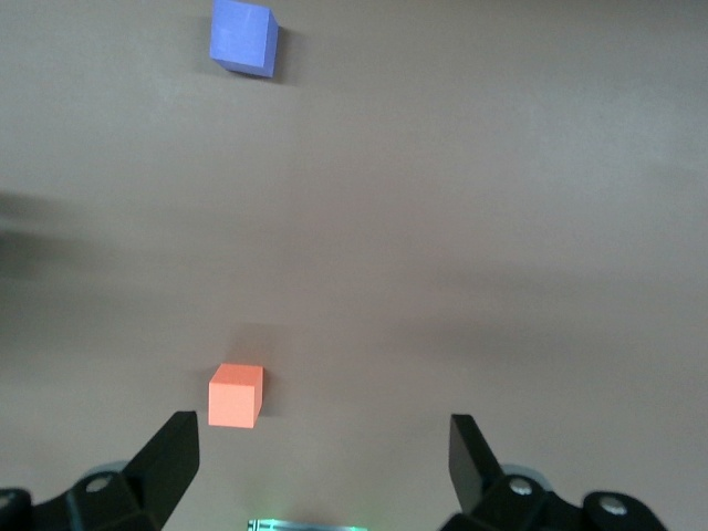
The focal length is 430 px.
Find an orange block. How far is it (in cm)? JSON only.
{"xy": [236, 397], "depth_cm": 56.3}
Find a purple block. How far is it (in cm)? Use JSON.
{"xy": [242, 37], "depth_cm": 45.9}
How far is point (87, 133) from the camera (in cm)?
53.5
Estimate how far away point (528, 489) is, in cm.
10.2
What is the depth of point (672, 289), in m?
0.606
